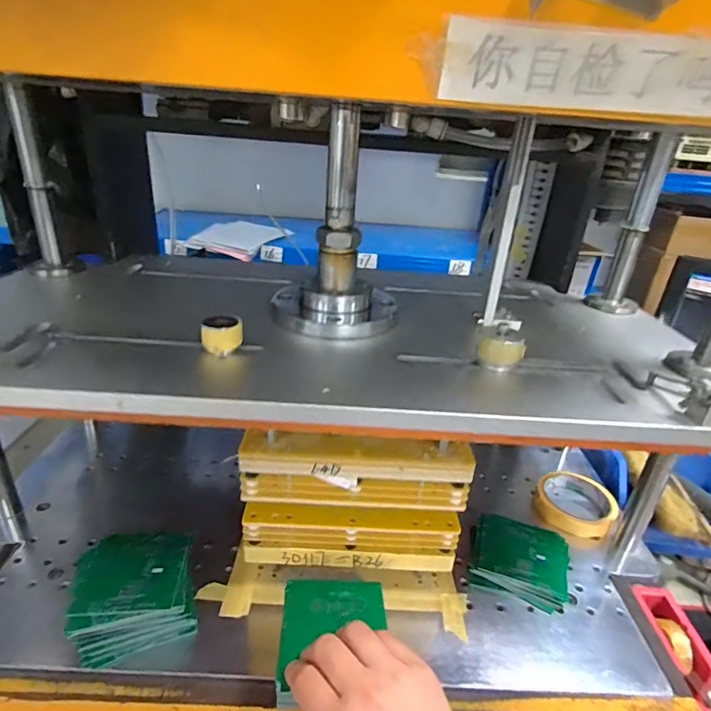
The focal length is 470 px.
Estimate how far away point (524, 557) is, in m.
0.484
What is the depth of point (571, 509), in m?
0.562
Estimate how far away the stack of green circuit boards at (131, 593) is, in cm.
41.9
